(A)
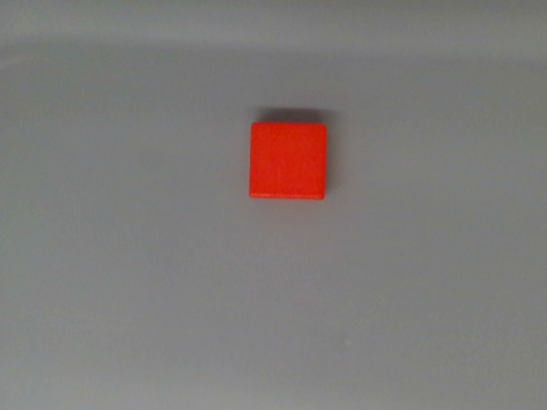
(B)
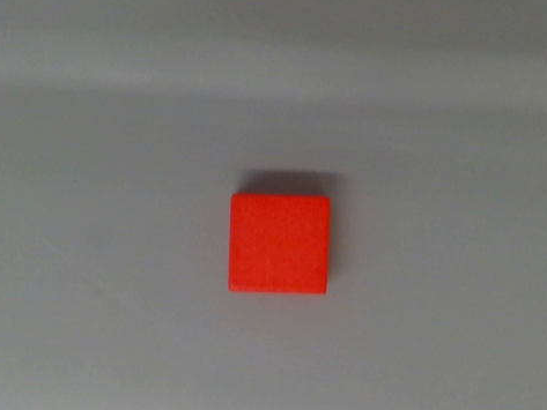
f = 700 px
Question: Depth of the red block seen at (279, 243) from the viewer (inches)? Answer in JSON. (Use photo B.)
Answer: {"value_in": 12.4}

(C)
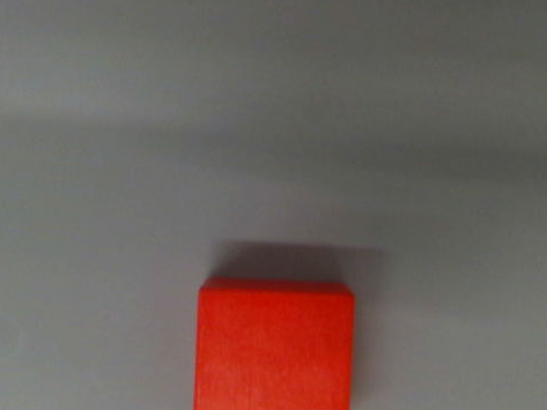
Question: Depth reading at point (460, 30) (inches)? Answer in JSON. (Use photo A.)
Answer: {"value_in": 16.9}

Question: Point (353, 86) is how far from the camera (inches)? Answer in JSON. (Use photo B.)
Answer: {"value_in": 13.1}

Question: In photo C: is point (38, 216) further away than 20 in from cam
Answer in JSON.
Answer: {"value": false}

